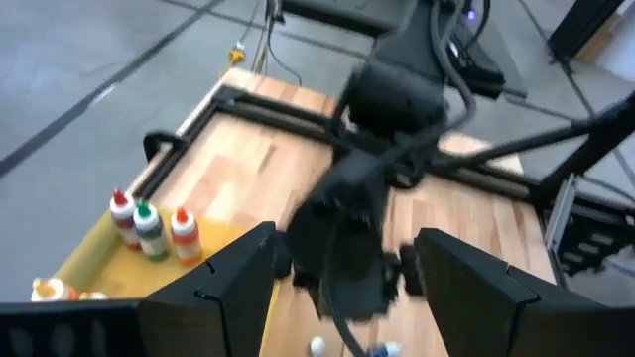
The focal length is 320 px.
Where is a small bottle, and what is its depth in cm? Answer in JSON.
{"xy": [186, 239], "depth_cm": 41.8}
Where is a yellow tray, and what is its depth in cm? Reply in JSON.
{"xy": [109, 269], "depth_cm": 44.5}
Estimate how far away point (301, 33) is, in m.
2.81
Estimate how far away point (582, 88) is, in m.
3.00
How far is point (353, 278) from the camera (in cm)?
22.7
